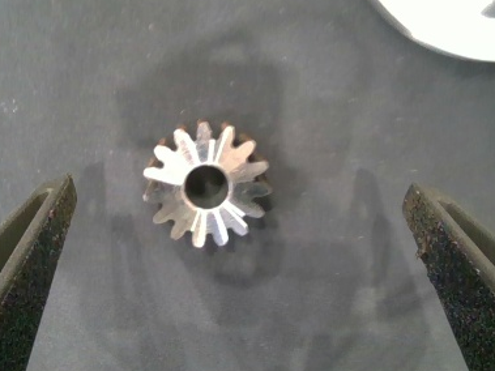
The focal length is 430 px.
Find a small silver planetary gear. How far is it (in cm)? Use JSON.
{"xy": [207, 183], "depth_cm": 14.8}
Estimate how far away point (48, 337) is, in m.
0.182
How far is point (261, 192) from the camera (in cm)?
14.5
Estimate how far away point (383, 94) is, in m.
0.161
